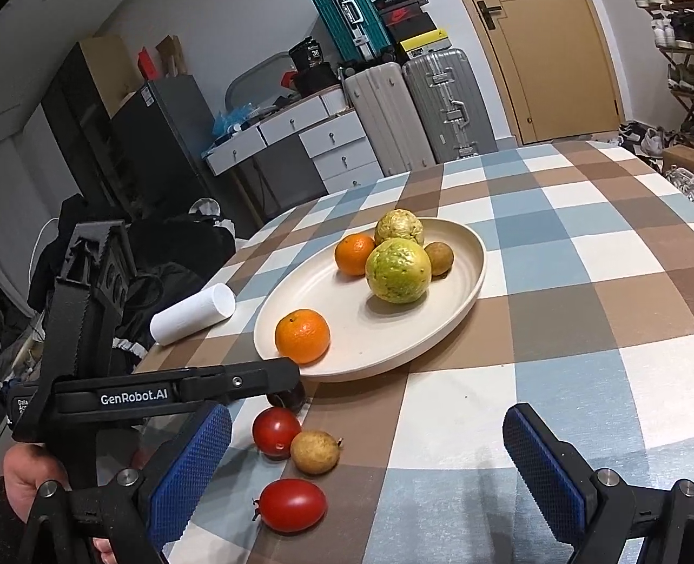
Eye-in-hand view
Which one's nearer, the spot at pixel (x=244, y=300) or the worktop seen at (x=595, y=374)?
worktop seen at (x=595, y=374)

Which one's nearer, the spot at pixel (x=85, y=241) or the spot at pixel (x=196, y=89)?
spot at pixel (x=85, y=241)

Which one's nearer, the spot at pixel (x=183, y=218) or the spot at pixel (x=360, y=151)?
spot at pixel (x=183, y=218)

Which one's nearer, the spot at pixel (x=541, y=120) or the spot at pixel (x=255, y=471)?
spot at pixel (x=255, y=471)

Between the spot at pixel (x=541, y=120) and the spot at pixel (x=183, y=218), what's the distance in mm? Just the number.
2276

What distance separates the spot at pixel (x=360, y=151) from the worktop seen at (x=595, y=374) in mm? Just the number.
1848

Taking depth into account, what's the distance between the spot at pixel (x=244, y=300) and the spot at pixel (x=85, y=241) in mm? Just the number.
322

